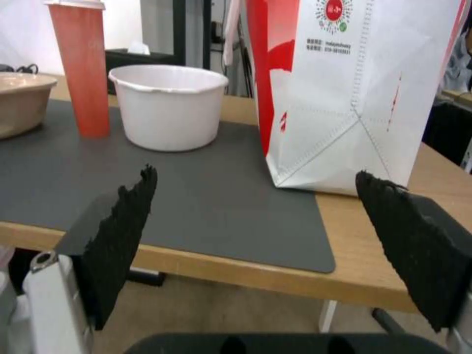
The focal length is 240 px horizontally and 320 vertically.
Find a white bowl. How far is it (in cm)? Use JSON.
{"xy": [169, 103], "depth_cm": 39.6}
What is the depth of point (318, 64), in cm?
31.9
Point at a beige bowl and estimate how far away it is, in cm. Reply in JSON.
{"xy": [23, 91], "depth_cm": 40.6}
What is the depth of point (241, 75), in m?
2.94
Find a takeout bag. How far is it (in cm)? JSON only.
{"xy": [348, 72], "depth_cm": 32.0}
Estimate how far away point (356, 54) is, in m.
0.32
